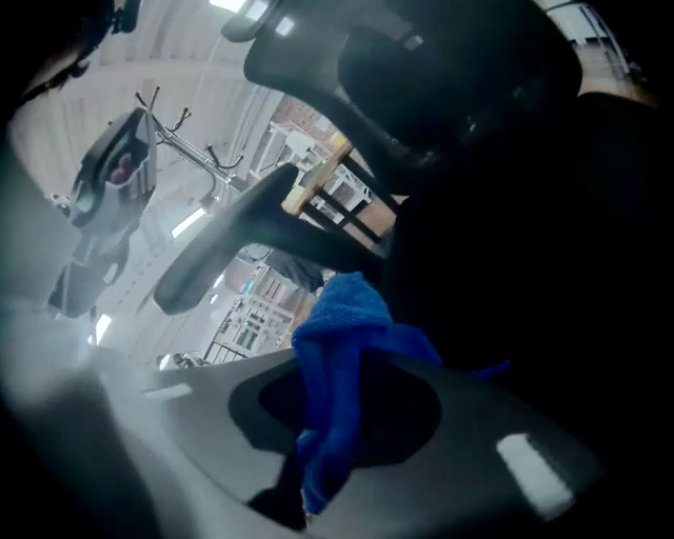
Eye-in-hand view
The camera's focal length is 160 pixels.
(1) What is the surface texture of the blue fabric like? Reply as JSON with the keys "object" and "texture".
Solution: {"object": "blue fabric", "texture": "fuzzy"}
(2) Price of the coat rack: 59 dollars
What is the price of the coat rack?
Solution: 59 dollars
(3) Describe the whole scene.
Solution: This is a tilted, wide-angle view of an indoor room with a pale ceiling and bright lights. Large dark and grey shapes fill much of the foreground, with a piece of blue fabric near the middle. A metal rack with hooks, a wooden-topped table and white shelving can be seen in the background.
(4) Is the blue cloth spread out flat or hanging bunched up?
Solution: The blue cloth is bunched up and hanging down.
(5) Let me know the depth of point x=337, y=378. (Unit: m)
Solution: The depth of point x=337, y=378 is 0.083 m.
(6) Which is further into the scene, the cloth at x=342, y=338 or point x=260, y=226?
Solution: As for the cloth at x=342, y=338 and point x=260, y=226, the farther away is point x=260, y=226.
